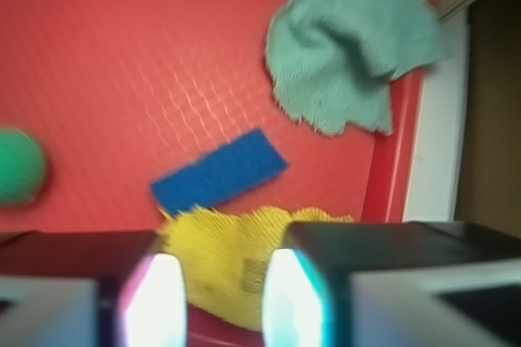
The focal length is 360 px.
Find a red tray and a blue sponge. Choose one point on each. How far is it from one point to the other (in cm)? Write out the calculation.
Red tray: pixel (99, 27), depth ≈ 22.3 cm
Blue sponge: pixel (247, 162), depth ≈ 18.9 cm
Gap in the image plane ≈ 12.1 cm
Depth gap = 22.3 - 18.9 = 3.4 cm
Distance = sqrt(gap in the image plane^2 + depth gap^2) = sqrt(12.1^2 + 3.4^2) = 12.6 cm
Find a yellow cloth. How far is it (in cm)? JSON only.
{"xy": [223, 250], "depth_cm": 17.1}
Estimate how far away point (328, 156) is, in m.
0.212
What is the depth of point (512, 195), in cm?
17.9
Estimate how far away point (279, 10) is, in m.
0.222
